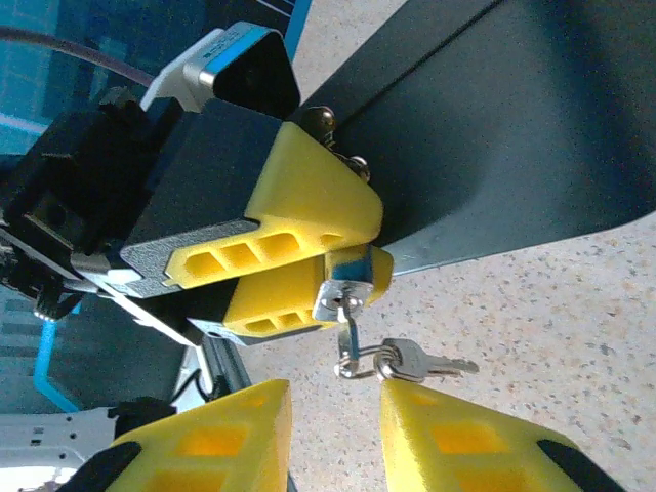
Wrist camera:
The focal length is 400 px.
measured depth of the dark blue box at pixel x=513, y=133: 3.6in
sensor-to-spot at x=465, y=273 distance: 9.9in
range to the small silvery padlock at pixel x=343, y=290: 4.8in
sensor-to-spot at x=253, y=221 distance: 4.0in
